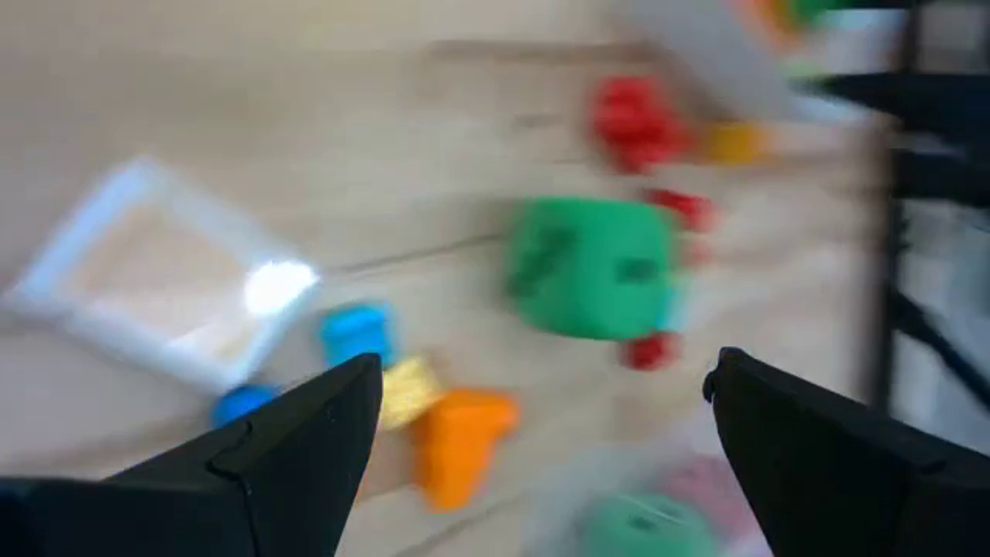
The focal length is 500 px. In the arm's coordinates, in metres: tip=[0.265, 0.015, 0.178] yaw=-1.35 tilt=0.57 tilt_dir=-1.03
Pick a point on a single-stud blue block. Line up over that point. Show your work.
Single-stud blue block: pixel (356, 324)
Going straight down, the gripper lands at: (333, 265)
Offset right in the image ~ 0.005 m
Offset up in the image ~ -0.029 m
Image right, in the arm's axes = (cos(yaw), sin(yaw)) = (cos(-1.35), sin(-1.35)) = (0.219, -0.976)
Image up, in the arm's axes = (-sin(yaw), cos(yaw)) = (0.976, 0.219)
Move = offset right * image right + offset up * image up = 0.005 * (0.219, -0.976) + (-0.029) * (0.976, 0.219) = (-0.027, -0.011) m
Goal = tip + move = (0.265, 0.015) + (-0.027, -0.011) = (0.238, 0.004) m
Distance to move = sqrt((-0.027)**2 + (-0.011)**2) = 0.029 m
Lined up already (within 0.02 m)? 0.029 >= 0.02, so no
